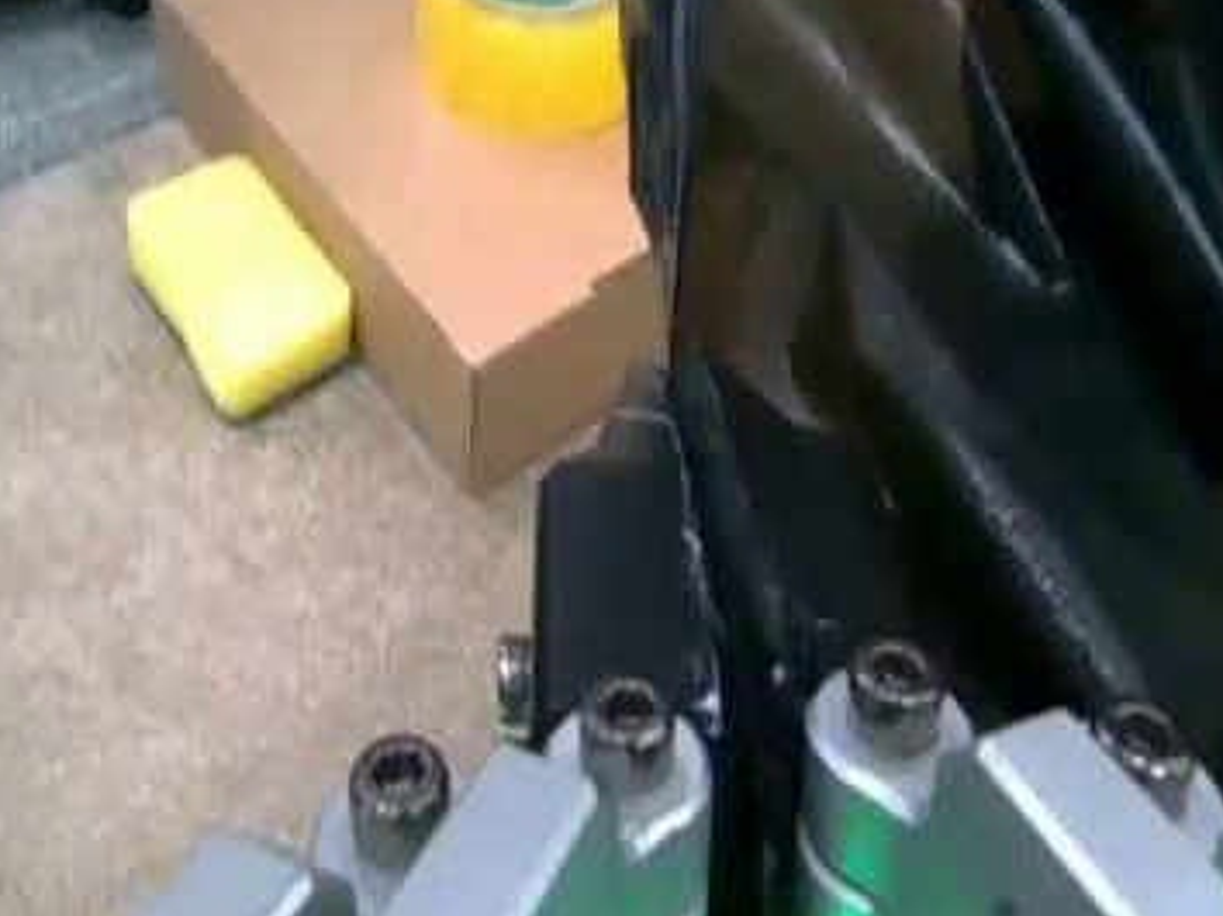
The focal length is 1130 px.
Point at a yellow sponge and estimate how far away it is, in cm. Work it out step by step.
Location: (260, 309)
Edges: (178, 177), (303, 380)
Span in pixels = sqrt((303 - 178)^2 + (380 - 177)^2) = 238 px
Physical span ≈ 11.0 cm
Depth = focal length * physical span / span in pixels = 1130 * 11.0 / 238 = 52.2 cm
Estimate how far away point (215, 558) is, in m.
0.463
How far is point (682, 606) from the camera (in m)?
0.102
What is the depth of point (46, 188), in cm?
58.8
